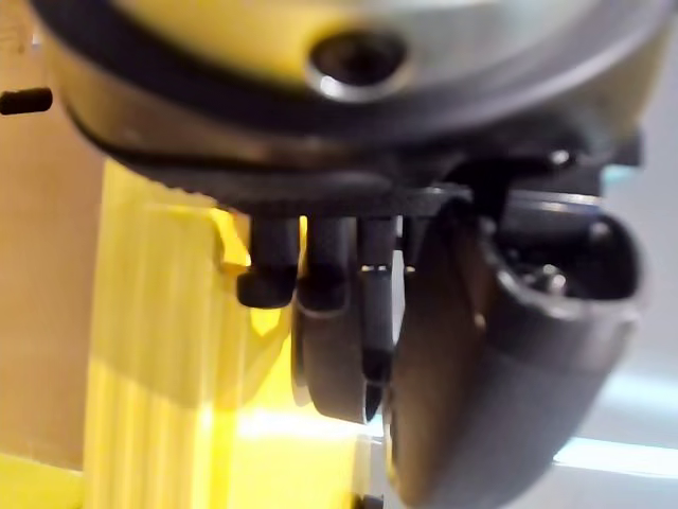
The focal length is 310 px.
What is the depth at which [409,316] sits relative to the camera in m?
0.076

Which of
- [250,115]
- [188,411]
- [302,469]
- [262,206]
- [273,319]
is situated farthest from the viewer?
[302,469]

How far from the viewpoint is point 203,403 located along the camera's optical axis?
101 millimetres

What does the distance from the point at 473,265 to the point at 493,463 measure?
0.040 metres

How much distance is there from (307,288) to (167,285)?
44 mm

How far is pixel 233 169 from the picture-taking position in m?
0.052

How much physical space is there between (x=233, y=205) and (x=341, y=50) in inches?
1.60

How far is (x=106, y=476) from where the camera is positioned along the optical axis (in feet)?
0.336

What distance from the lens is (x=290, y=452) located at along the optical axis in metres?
0.170

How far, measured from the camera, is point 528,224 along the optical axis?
0.053m

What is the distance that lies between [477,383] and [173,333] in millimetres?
90

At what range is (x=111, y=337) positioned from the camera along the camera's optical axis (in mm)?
101

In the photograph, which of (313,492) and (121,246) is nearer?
(121,246)

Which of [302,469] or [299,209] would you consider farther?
[302,469]

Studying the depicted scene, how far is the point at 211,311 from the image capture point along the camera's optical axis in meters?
0.100

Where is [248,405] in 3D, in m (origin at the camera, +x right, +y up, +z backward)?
(-0.040, -0.052, -0.122)

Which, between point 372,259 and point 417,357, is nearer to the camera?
point 417,357

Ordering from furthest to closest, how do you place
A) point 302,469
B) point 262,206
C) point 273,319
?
point 302,469, point 273,319, point 262,206

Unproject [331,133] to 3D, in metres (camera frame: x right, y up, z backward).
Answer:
(-0.003, 0.020, -0.046)

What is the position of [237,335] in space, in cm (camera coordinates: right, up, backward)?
(-4.0, -2.3, -11.2)

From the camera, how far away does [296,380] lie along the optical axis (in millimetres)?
164

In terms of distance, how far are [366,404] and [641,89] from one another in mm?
152

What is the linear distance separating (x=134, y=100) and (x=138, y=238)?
0.218 feet
